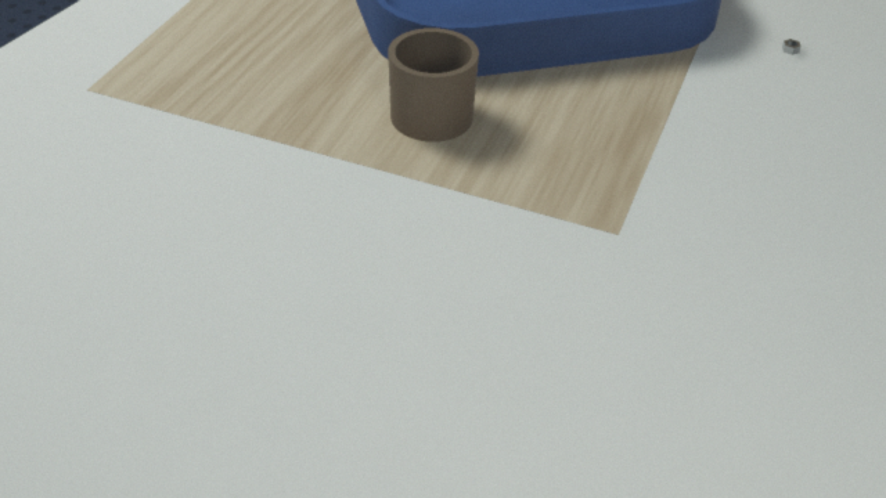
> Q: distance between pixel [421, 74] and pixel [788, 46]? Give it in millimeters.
247 millimeters
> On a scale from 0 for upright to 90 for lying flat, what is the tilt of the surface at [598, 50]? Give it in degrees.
0 degrees
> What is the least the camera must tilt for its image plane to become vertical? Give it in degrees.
42 degrees
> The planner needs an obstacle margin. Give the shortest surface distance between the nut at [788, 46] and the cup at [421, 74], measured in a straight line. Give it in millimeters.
206 millimeters
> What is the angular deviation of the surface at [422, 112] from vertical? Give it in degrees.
2 degrees
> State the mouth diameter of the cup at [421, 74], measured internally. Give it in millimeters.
41 millimeters
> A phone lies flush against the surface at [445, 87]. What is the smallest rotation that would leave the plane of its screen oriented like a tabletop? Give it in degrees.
88 degrees
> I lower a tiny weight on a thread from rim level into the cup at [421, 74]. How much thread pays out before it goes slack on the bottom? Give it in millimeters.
37 millimeters
